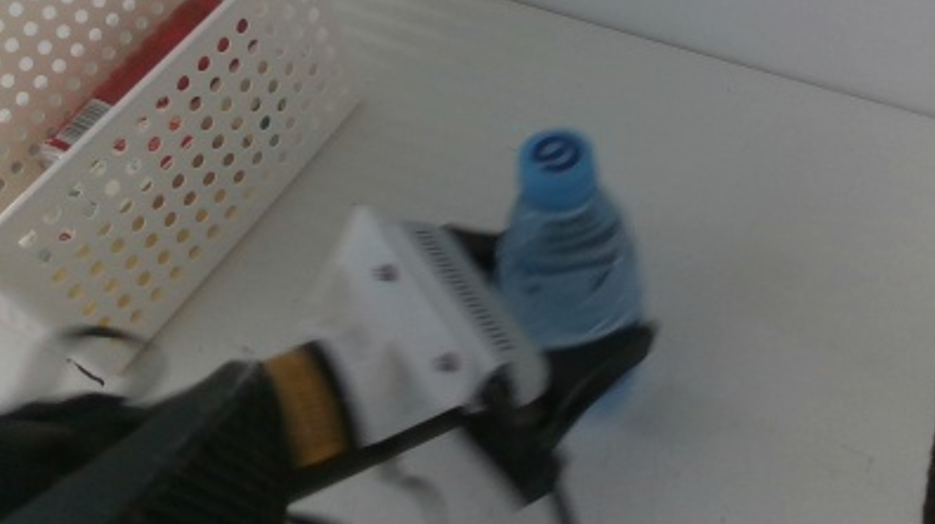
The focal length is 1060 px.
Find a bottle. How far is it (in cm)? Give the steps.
Location: (565, 256)
Opposite edges: (499, 258), (623, 217)
Size in the image = √((623 − 499)² + (258 − 217)²) = 131 px
Physical size ≈ 5.6 cm
Depth = focal length × physical size / size in the image = 1060 × 5.6 / 131 = 45.3 cm
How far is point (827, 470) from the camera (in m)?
0.489
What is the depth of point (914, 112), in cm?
61.6
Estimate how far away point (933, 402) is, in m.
0.502
